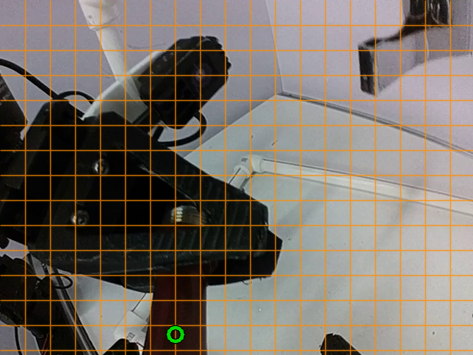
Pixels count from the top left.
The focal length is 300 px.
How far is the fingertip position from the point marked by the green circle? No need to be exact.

26 mm

